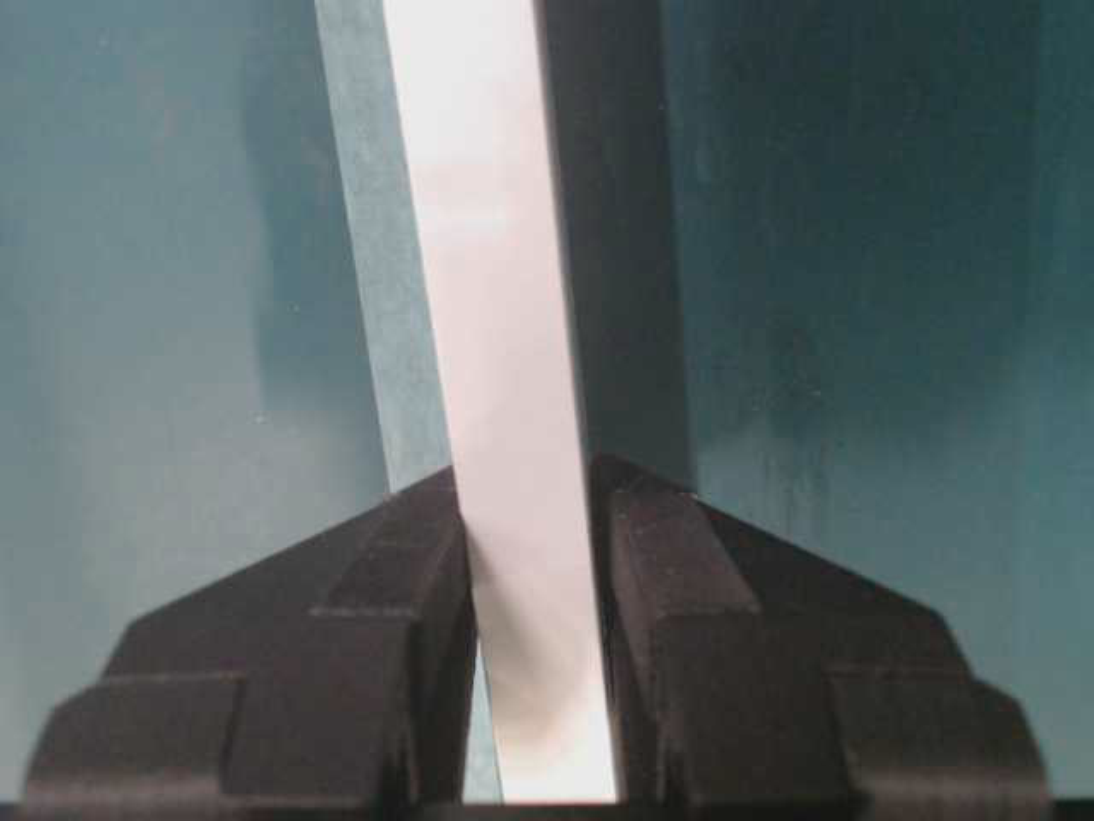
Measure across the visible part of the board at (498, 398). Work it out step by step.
Real size: about 1.4 cm
Edge pixels: (444, 405), (574, 390)
Apparent size = sqrt((574 - 444)^2 + (405 - 390)^2) = 131 px
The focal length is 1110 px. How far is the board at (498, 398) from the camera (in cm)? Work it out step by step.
Distance from the camera = focal length * real size / apparent size = 1110 * 1.4 / 131 = 11.9 cm
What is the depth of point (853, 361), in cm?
15.9
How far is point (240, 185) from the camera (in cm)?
15.1
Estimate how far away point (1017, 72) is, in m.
0.14
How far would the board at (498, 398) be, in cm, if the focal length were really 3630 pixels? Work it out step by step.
Distance from the camera = focal length * real size / apparent size = 3630 * 1.4 / 131 = 38.8 cm
